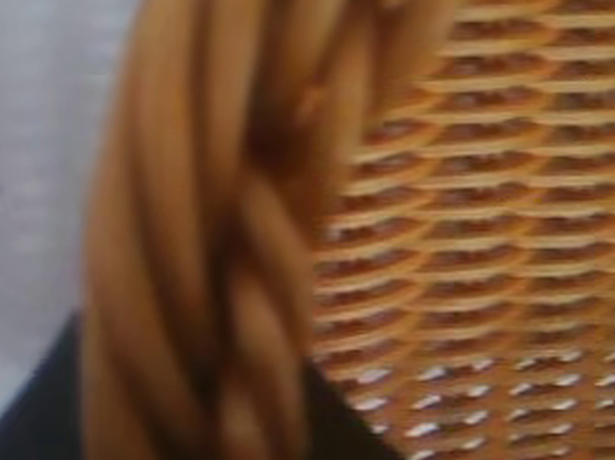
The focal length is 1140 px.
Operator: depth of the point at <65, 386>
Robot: 100 millimetres.
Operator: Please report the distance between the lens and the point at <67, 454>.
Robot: 88 millimetres.
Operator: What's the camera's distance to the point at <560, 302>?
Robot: 193 millimetres.
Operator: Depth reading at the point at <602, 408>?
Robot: 206 millimetres.
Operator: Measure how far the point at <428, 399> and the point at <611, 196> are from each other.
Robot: 44 millimetres.
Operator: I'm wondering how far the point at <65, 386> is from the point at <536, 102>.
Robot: 100 millimetres.
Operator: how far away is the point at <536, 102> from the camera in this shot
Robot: 176 millimetres.
